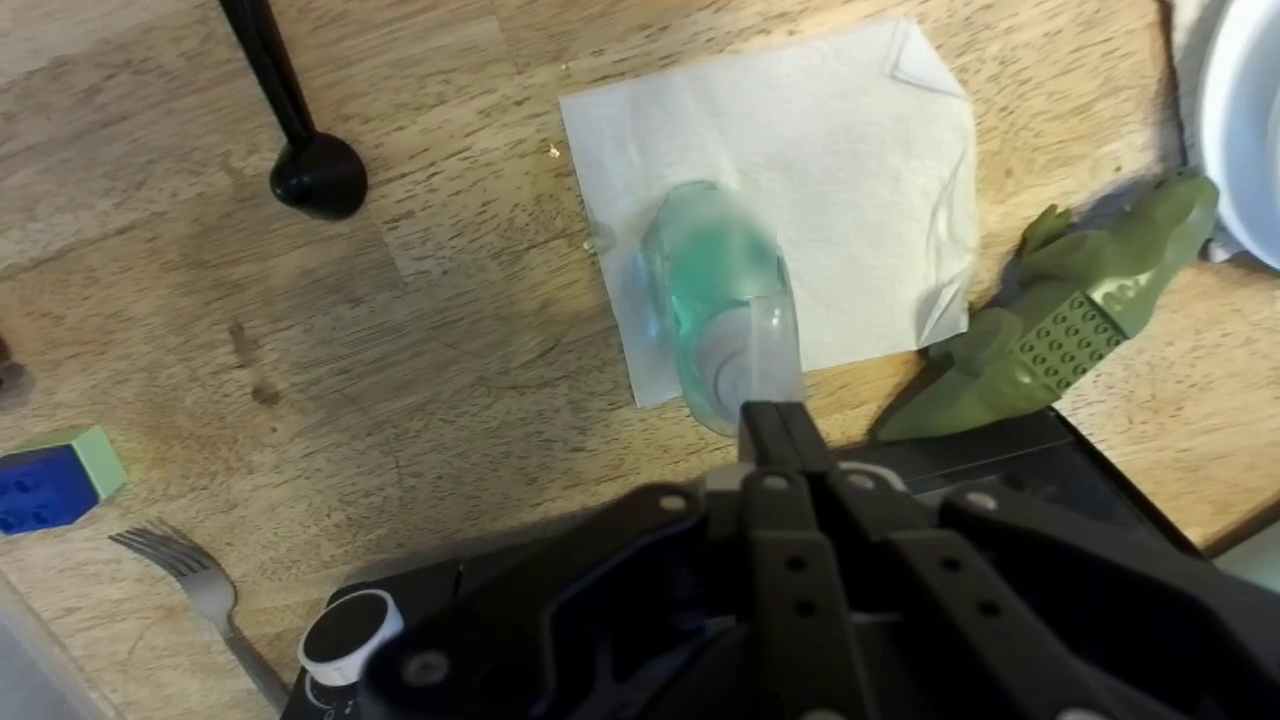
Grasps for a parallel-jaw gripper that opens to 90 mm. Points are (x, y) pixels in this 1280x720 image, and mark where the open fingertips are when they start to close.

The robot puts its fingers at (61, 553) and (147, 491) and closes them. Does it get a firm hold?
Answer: No

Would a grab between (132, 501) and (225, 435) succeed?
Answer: No

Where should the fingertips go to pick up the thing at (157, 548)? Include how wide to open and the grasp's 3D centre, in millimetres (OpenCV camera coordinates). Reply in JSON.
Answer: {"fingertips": [[104, 562], [192, 501]], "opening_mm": 65, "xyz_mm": [-254, 85, 375]}

